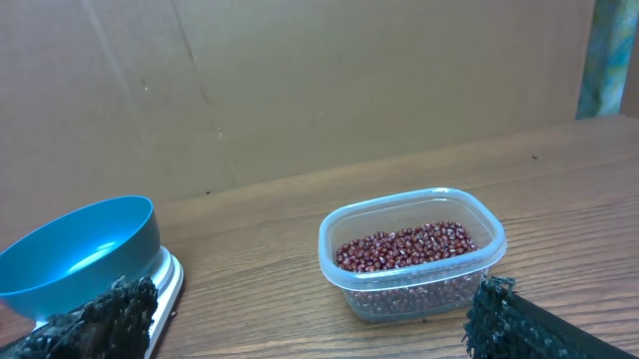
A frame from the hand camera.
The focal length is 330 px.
1. How far off are the gripper fingertips from the blue bowl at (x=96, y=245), in inches?
The blue bowl lies roughly 17.3 in from the fingertips.
2. Are my fingertips within 7 in of the white scale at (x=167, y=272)? (Y/N)
N
